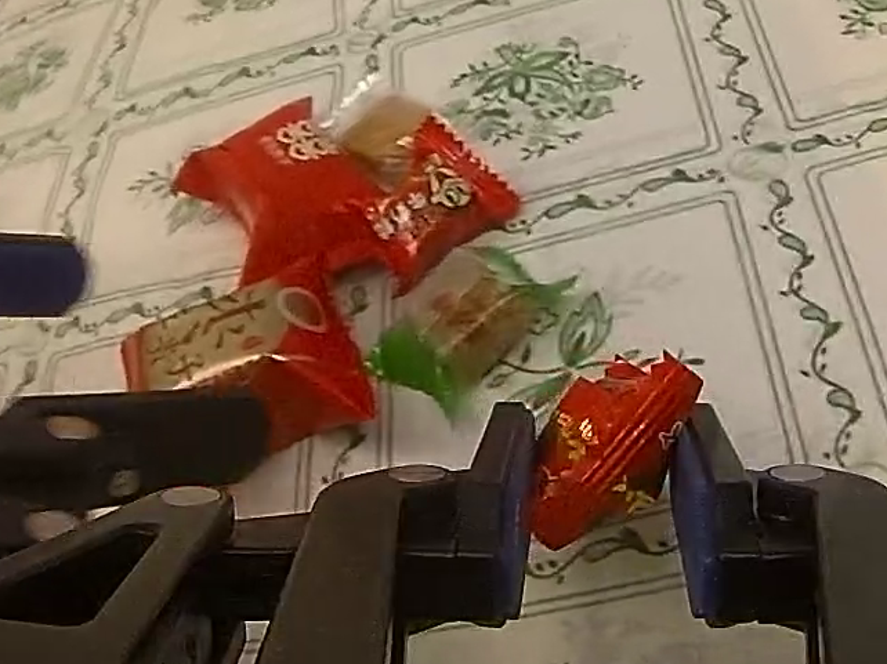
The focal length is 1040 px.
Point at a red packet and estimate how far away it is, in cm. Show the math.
Location: (607, 445)
Edges: (567, 546), (642, 366)
Apparent span = sqrt((642 - 567)**2 + (546 - 366)**2) = 195 px
True span ~ 2.7 cm
Distance = focal length * true span / apparent span = 1040 * 2.7 / 195 = 14.4 cm
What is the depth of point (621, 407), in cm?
13.7
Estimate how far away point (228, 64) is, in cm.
32.2
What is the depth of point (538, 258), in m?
0.24
